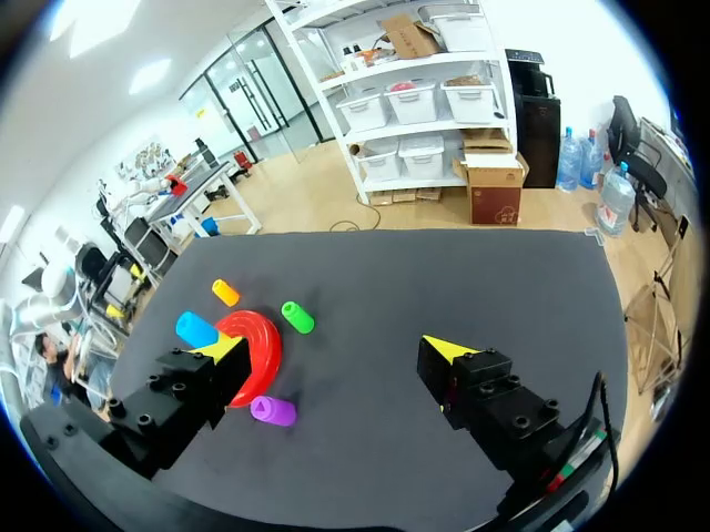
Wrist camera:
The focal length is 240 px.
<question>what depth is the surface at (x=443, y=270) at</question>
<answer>324 mm</answer>
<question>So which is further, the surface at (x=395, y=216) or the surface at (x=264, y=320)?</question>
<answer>The surface at (x=395, y=216)</answer>
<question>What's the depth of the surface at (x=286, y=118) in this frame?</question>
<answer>3468 mm</answer>
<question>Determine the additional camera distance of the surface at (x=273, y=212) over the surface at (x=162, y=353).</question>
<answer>1872 mm</answer>
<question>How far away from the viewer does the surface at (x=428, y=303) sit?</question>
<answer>299 mm</answer>
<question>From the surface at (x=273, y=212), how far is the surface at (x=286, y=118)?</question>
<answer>2312 mm</answer>
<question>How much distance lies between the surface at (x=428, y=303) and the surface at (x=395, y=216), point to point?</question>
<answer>1346 mm</answer>
